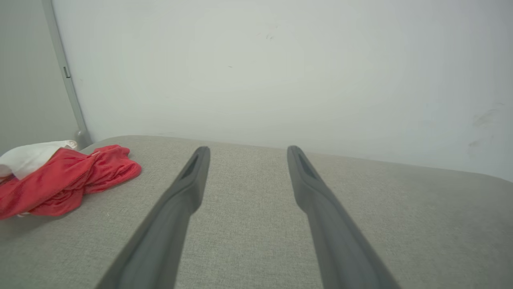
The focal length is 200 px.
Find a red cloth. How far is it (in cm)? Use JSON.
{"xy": [77, 174], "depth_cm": 26.1}
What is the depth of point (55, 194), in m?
0.25
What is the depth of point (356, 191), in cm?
34.8
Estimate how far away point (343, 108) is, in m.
0.62
